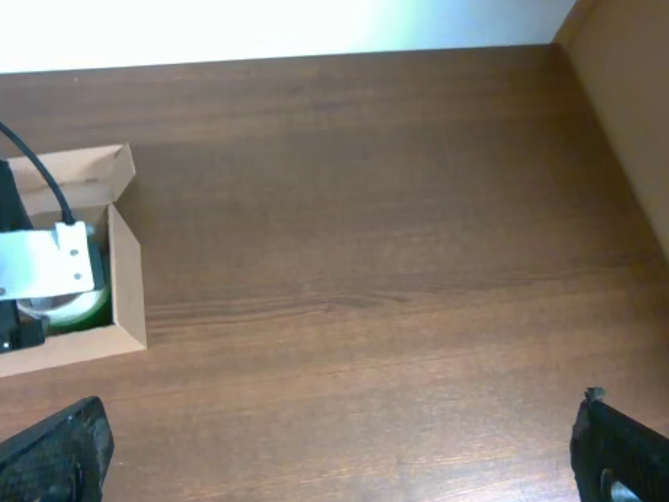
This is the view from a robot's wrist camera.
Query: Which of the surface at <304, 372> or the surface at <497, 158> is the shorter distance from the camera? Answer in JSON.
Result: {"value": "surface at <304, 372>"}
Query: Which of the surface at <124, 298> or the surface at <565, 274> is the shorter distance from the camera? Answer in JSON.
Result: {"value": "surface at <124, 298>"}
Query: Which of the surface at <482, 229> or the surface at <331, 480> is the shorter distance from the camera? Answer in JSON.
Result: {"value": "surface at <331, 480>"}
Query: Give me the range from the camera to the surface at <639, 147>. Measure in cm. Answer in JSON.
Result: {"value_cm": 67.2}
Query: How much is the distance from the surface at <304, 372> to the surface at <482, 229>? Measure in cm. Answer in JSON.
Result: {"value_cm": 30.6}
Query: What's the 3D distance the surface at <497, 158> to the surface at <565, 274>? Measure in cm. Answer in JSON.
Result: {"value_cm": 19.6}
